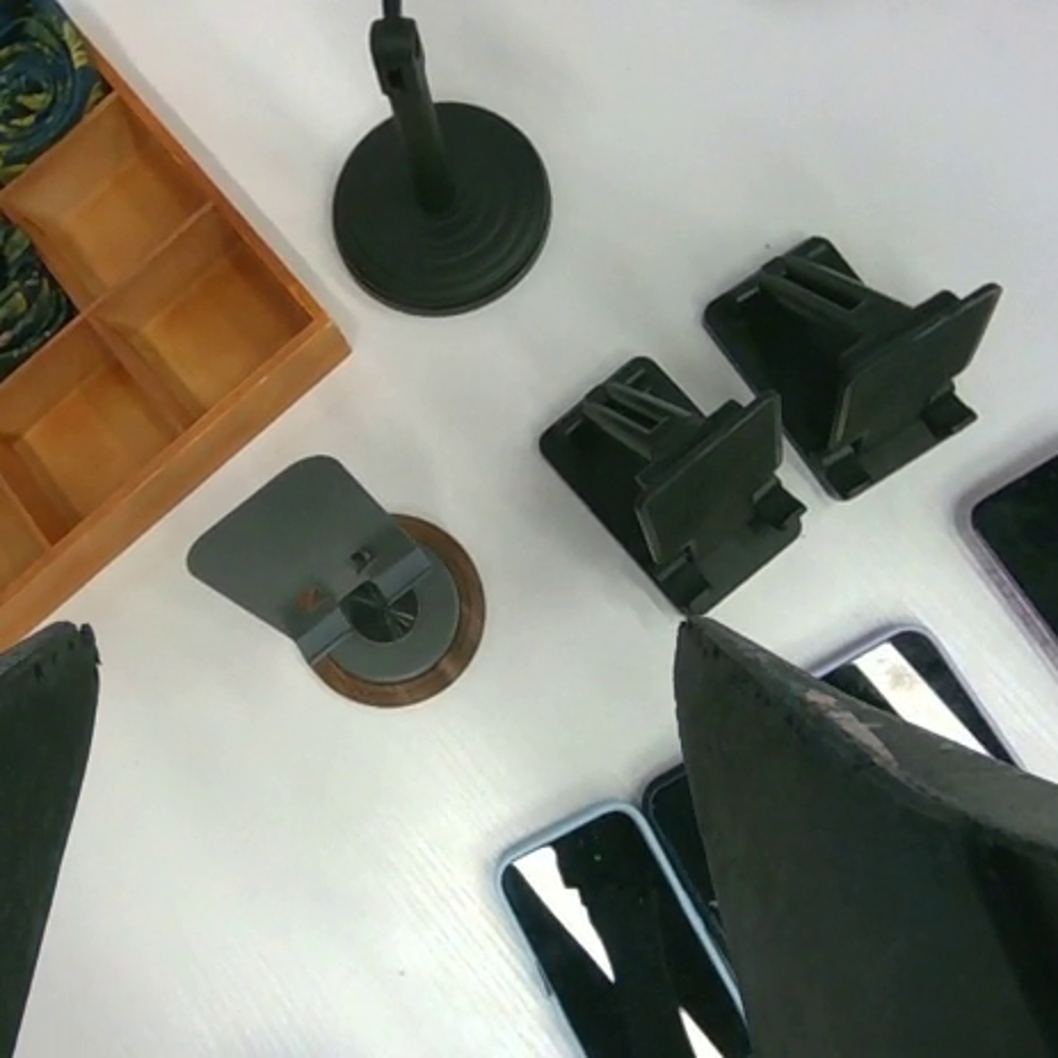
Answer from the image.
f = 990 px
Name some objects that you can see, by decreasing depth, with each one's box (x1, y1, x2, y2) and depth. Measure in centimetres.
black round-base stand: [334, 103, 551, 315], 49.3 cm
gray metal phone stand: [187, 457, 484, 706], 46.8 cm
smartphone: [498, 802, 752, 1058], 43.3 cm
black plastic phone stand: [542, 356, 804, 615], 39.1 cm
black plastic phone stand: [704, 238, 1001, 500], 37.6 cm

